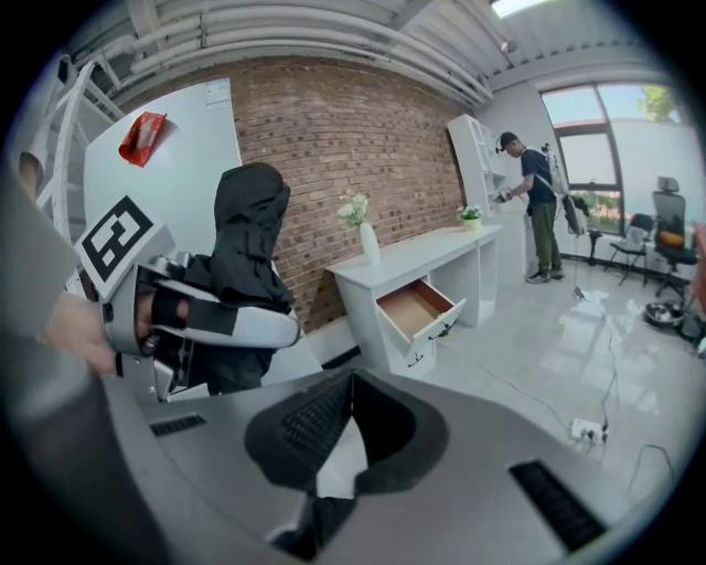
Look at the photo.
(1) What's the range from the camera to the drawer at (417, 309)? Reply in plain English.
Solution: The drawer at (417, 309) appears at a camera distance of 30.5 in.
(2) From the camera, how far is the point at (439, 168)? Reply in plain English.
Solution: The estimated depth of the point at (439, 168) from the camera is 56.0 in.
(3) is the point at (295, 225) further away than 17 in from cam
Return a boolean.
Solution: true
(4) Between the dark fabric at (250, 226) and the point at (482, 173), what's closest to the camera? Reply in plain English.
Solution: Between the dark fabric at (250, 226) and the point at (482, 173), the one that comes first in depth is the dark fabric at (250, 226).
